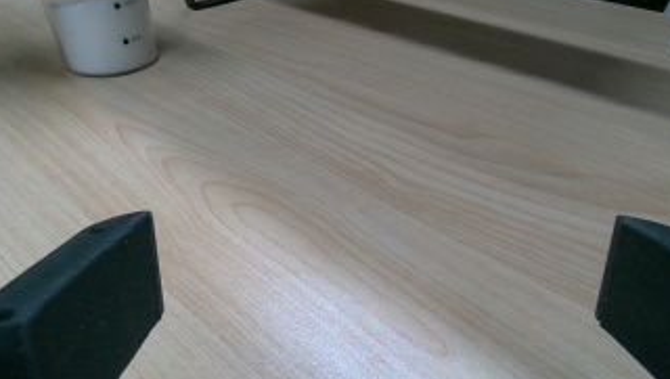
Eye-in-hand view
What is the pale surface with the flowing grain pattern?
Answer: It appears to be a tabletop with a light wood-grain finish.
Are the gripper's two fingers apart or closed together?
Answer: The two fingers are apart, so the gripper is open.
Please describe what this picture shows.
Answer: The picture shows a light wood-grain surface seen between two dark gripper fingers, with a white cylindrical object partly visible at the upper left.
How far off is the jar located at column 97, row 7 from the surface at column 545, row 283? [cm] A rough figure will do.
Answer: They're about 16 cm apart.
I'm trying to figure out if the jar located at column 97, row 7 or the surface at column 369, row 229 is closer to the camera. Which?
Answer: It looks like the surface at column 369, row 229 is nearer.
